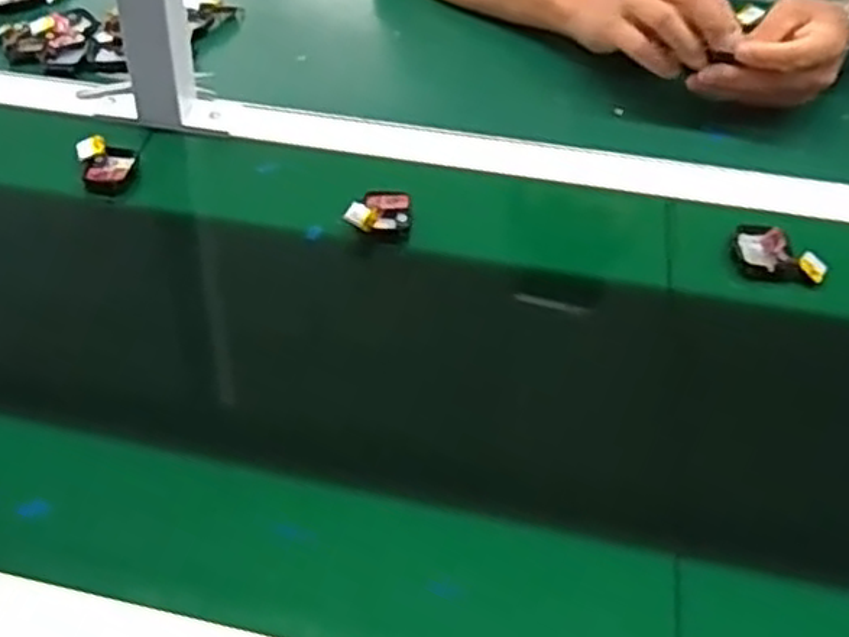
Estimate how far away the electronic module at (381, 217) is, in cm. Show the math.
Opposite edges: (342, 214), (412, 219)
Physical span ≈ 5.0 cm
Span in the image = sqrt((412 - 342)^2 + (219 - 214)^2) = 70 px
Focal length ≈ 850 px
Distance from the camera = focal length * physical span / span in the image = 850 * 5.0 / 70 = 60.7 cm
